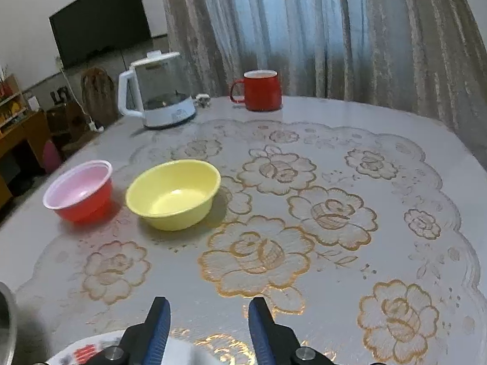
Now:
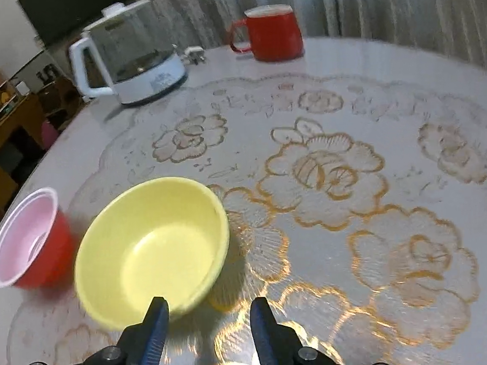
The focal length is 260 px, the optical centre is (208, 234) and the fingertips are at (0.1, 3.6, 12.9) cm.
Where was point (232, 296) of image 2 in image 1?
[218, 220]
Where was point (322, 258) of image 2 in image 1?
[271, 205]
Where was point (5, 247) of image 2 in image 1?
[62, 187]
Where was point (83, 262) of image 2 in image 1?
[128, 200]
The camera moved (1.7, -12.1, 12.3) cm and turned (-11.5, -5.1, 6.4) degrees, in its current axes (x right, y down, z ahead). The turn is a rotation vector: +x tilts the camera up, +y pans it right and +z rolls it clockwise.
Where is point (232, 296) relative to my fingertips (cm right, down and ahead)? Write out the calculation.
Same point in image 1: (218, 220)
Lens distortion: small
With the camera's turn undone = (218, 220) rotated by (11.5, 5.1, -6.4) degrees = (237, 164)
Disparity in y = 164 - 296 = -132 px
Pixels from centre = 164 - 234 = -70 px
Depth = (focal length * move down - pixels from centre * move ahead) / disparity = (260 * (-12.1) - (-70) * 12.3) / (-132) = (-3146 - (-861)) / (-132) = -2285 / (-132) = 17.3 cm
Right of the camera = (x - centre x) * depth / focal length = (232 - 208) * 17.3 / 260 = 1.6 cm
Down from the camera = (y - centre y) * depth / focal length = (296 - 234) * 17.3 / 260 = 4.1 cm
From the fingertips = (right, down, depth) - fingertips = (1.6, 4.1, 17.3) - (0.1, 3.6, 12.9) = (1.5, 0.5, 4.4) cm
Between the fingers? no
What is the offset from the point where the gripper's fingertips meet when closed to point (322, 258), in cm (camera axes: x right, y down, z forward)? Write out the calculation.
Same point in image 1: (271, 205)
Lens distortion: small
With the camera's turn undone = (271, 205) rotated by (11.5, 5.1, -6.4) degrees = (293, 140)
Disparity in y = 140 - 258 = -118 px
Pixels from centre = 140 - 234 = -94 px
Depth = (focal length * move down - pixels from centre * move ahead) / disparity = (260 * (-12.1) - (-94) * 12.3) / (-118) = (-3146 - (-1156.2)) / (-118) = -1989.8 / (-118) = 16.9 cm
Right of the camera: about 7.9 cm
Down from the camera: about 1.6 cm
From the fingertips = (right, down, depth) - fingertips = (7.9, 1.6, 16.9) - (0.1, 3.6, 12.9) = (7.8, -2.0, 4.0) cm
Between the fingers? no
